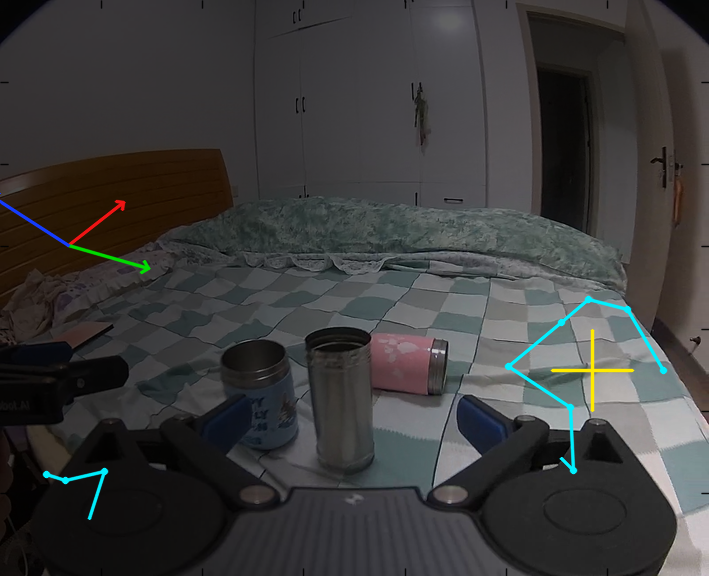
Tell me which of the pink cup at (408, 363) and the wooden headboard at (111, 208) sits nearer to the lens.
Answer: the pink cup
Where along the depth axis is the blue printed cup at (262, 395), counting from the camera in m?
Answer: 0.320 meters
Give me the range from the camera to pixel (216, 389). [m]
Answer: 0.455 meters
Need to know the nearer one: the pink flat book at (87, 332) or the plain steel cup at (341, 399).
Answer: the plain steel cup
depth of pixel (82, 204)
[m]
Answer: 1.033 meters
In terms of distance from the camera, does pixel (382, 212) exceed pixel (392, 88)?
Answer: no
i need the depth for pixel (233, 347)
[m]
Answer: 0.363 meters
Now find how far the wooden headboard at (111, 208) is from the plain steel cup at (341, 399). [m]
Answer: 1.564 meters
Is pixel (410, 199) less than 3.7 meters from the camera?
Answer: yes
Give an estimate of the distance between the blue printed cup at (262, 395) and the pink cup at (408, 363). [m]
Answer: 0.191 meters
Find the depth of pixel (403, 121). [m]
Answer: 1.811 meters
